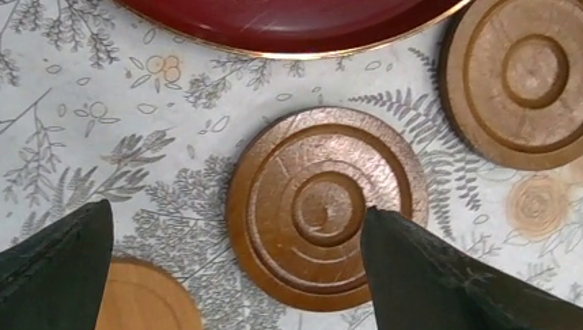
If I drew a straight line from the spot at column 392, row 80 to the spot at column 76, row 133, how long would it be in inches?
Answer:
about 6.6 in
If I drew a straight line from the spot at column 152, row 220 to the spot at column 455, row 178, how long would it be in inches?
Answer:
about 6.7 in
If I drew a straight line from the spot at column 411, row 22 to the spot at column 381, row 148, how long would it be in inches?
Answer:
about 2.6 in
Can you tell how far the spot at column 455, row 178 is from the camera in inches?
Answer:
about 13.3 in
At what distance from the camera does the spot at column 185, row 319 appear in inches?
Answer:
about 12.0 in
